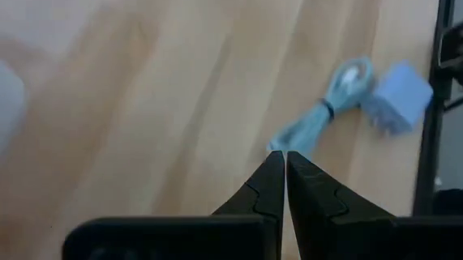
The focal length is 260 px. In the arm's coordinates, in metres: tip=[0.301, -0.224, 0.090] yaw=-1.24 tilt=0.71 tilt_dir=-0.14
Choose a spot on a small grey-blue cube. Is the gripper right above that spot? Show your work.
Small grey-blue cube: at (401, 99)
Where the gripper would land: (234, 173)
Offset right in the image ≈ 0.123 m
Offset up in the image ≈ 0.056 m
Image right, in the arm's axes = (cos(yaw), sin(yaw)) = (cos(-1.24), sin(-1.24)) = (0.325, -0.946)
Image up, in the arm's axes = (-sin(yaw), cos(yaw)) = (0.946, 0.325)
Move = offset right · image right + offset up · image up = 0.123 · (0.325, -0.946) + 0.056 · (0.946, 0.325) = (0.093, -0.098) m
Goal = tip + move = (0.301, -0.224) + (0.093, -0.098) = (0.394, -0.322) m
Length of the move = √(0.093² + (-0.098)²) = 0.135 m
Lined up (within 0.02 m)? 0.135 ≥ 0.02, so no
